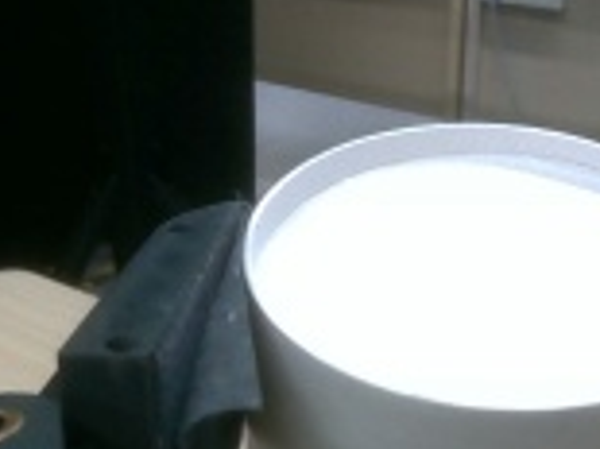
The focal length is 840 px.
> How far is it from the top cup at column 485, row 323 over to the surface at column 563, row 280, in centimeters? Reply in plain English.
The distance separating the top cup at column 485, row 323 and the surface at column 563, row 280 is roughly 1.1cm.
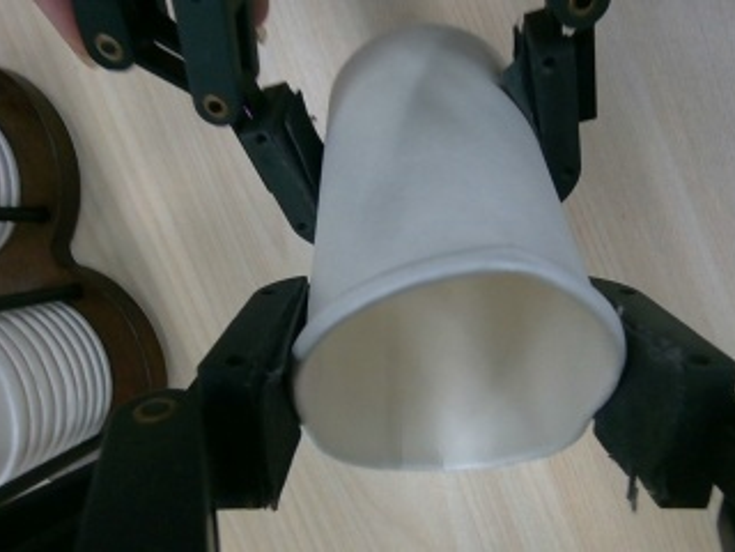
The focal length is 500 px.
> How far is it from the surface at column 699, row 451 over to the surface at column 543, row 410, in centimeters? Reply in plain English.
The distance separating the surface at column 699, row 451 and the surface at column 543, row 410 is roughly 2.5cm.
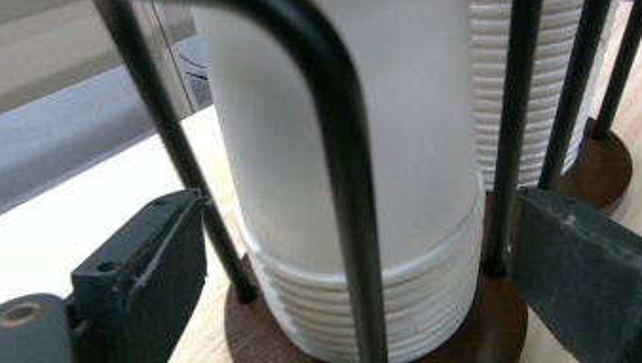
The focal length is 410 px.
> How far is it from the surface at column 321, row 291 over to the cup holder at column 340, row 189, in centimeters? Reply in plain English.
The distance separating the surface at column 321, row 291 and the cup holder at column 340, row 189 is roughly 5.2cm.
